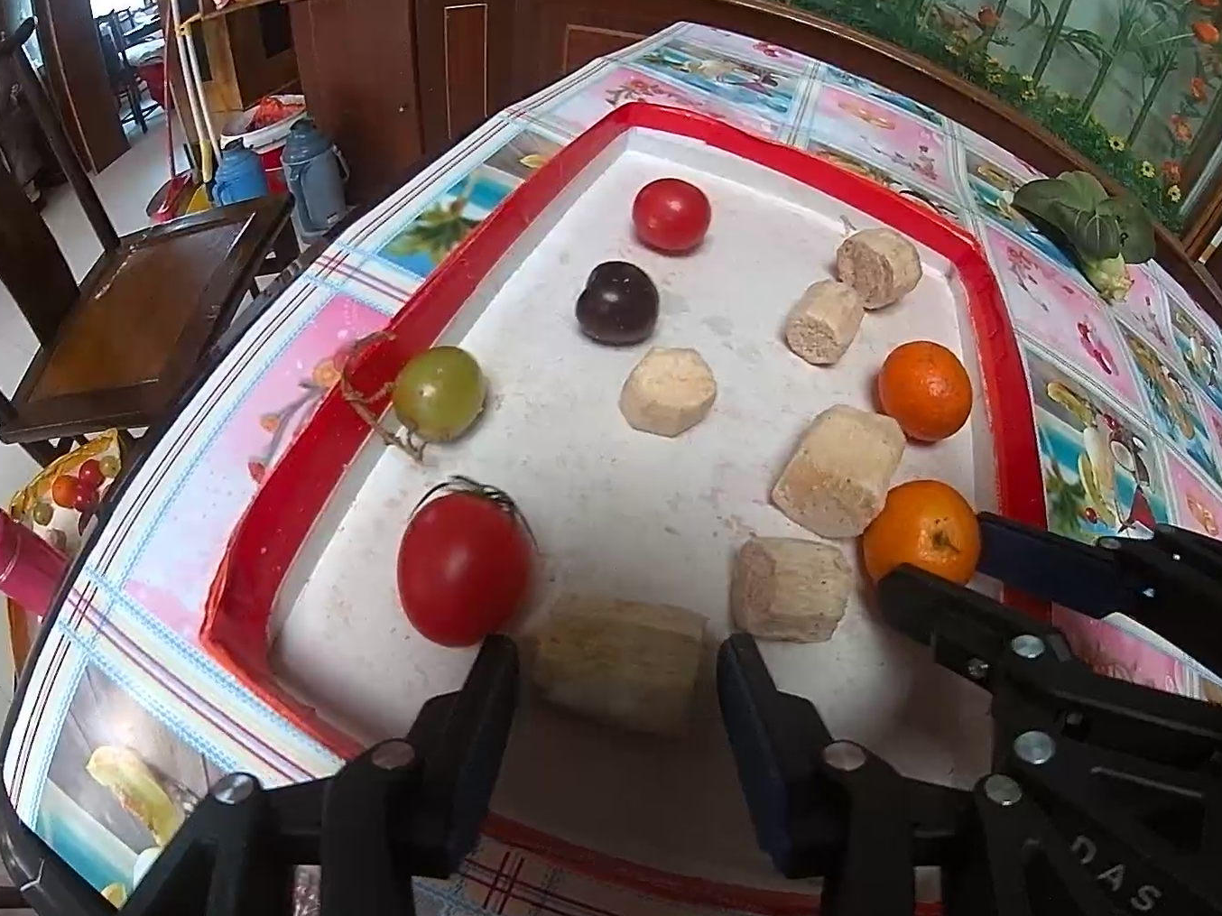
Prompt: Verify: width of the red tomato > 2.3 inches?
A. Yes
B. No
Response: B. No

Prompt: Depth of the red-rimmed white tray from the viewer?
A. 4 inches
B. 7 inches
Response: B. 7 inches

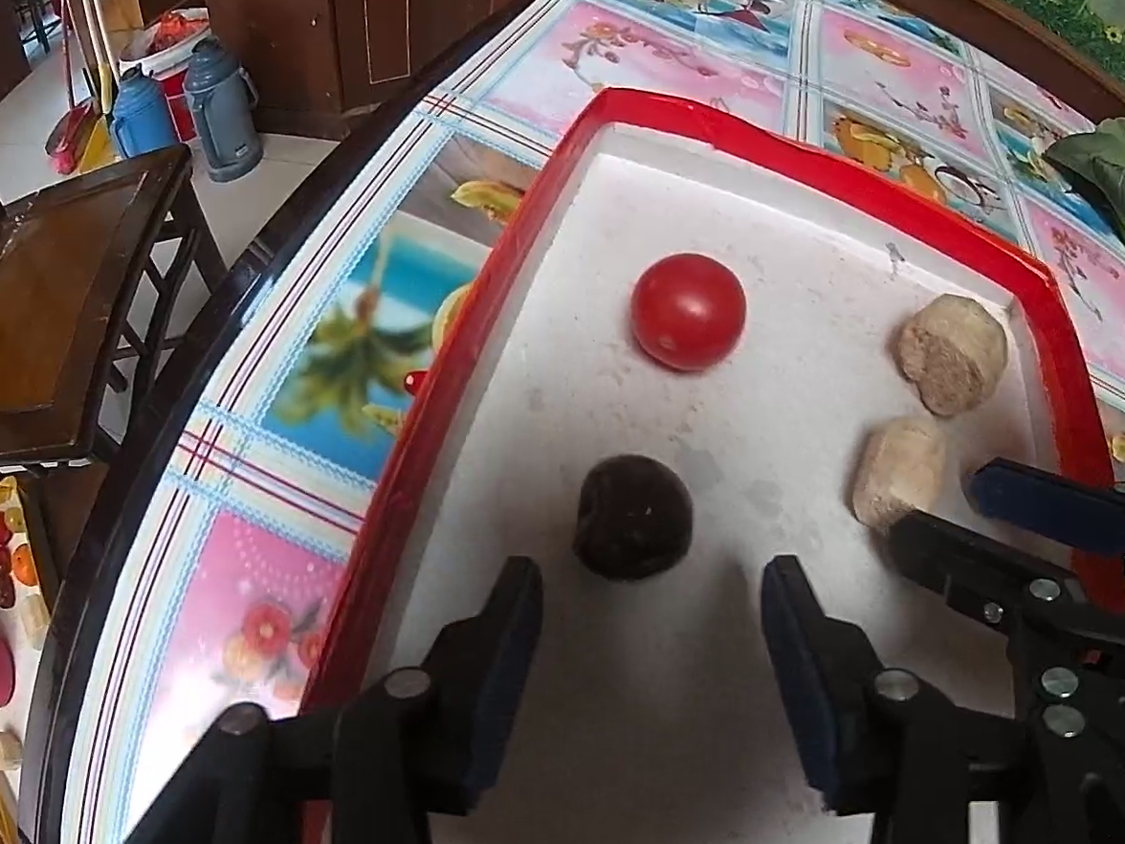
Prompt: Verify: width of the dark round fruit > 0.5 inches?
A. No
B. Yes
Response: B. Yes

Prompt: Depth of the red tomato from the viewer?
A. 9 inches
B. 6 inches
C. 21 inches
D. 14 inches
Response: B. 6 inches

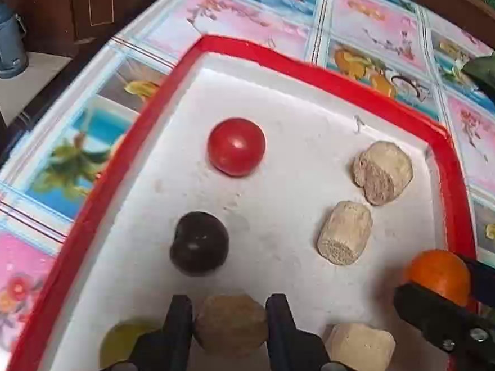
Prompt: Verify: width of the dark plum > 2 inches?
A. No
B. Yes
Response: A. No

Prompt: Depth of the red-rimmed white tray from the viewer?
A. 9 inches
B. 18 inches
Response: A. 9 inches

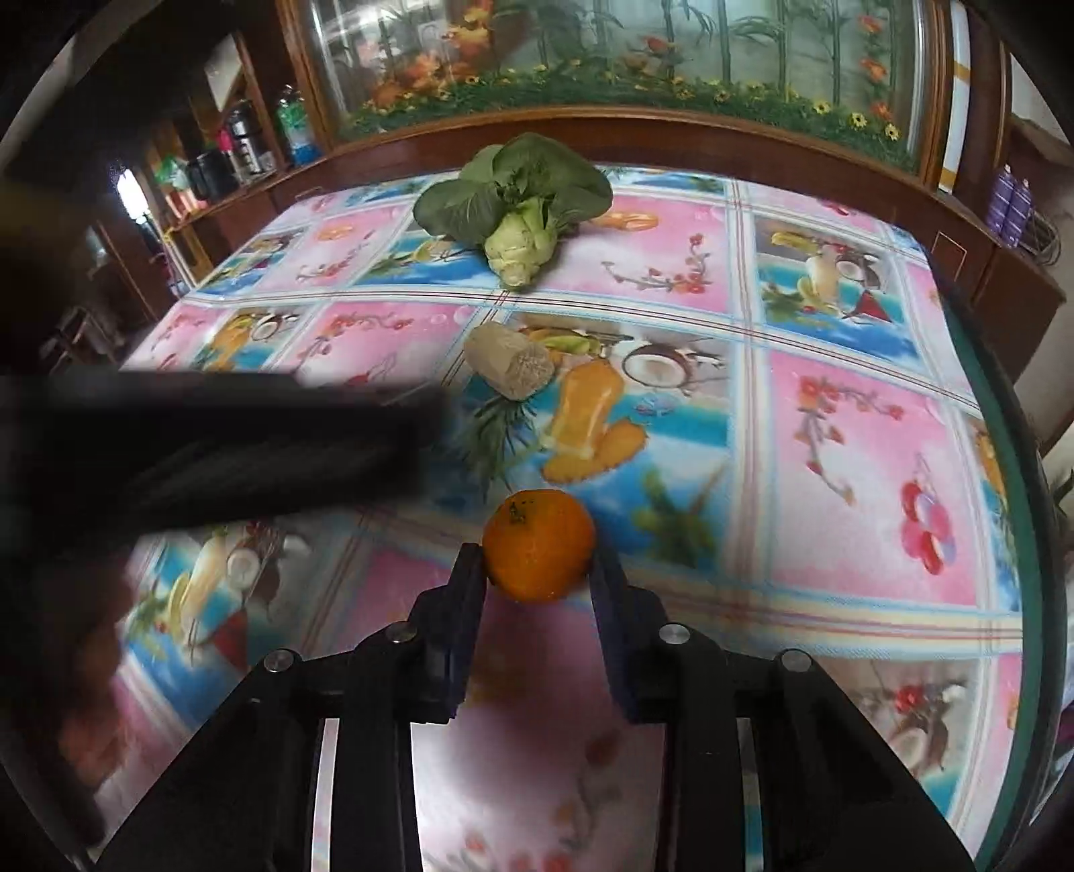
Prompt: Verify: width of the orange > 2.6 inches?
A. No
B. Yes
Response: A. No

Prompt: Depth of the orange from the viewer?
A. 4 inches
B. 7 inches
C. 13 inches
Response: A. 4 inches

